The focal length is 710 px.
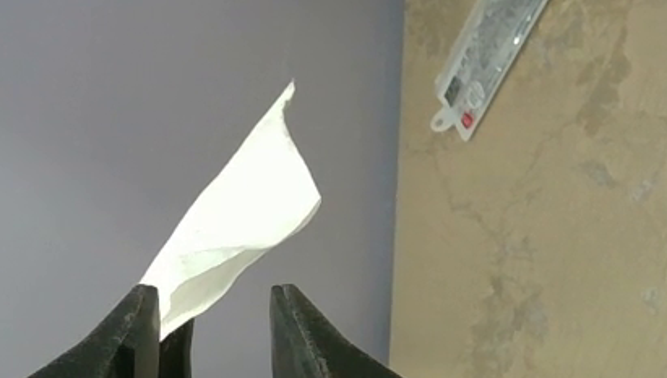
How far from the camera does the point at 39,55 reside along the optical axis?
0.675 meters

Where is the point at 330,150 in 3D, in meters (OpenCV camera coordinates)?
(-0.007, -0.042, 0.789)

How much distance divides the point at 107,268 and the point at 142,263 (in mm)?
36

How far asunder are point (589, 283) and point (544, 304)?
50mm

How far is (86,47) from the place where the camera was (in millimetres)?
691

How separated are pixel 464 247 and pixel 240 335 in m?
0.256

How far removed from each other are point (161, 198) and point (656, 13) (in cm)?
46.3

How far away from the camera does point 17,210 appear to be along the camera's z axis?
669mm

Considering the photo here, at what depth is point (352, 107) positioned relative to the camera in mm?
798

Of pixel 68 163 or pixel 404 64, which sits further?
pixel 404 64

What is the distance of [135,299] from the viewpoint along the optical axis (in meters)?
0.128

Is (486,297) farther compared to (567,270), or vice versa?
(486,297)

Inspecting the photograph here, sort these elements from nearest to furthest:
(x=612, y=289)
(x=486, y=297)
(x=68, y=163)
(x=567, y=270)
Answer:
(x=612, y=289) → (x=567, y=270) → (x=486, y=297) → (x=68, y=163)

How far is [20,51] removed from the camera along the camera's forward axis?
668 mm

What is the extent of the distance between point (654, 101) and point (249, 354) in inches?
18.24

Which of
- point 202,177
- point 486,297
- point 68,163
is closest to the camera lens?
point 486,297

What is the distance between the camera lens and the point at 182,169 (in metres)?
0.729

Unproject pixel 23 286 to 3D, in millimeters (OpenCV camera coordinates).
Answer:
(-313, 98, 672)

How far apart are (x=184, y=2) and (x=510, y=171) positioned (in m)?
0.367

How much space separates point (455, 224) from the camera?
68.1cm

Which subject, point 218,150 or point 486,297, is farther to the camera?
point 218,150

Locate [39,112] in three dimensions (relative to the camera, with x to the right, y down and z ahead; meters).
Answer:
(-0.294, -0.078, 0.676)

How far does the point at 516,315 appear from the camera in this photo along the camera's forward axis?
0.594 meters
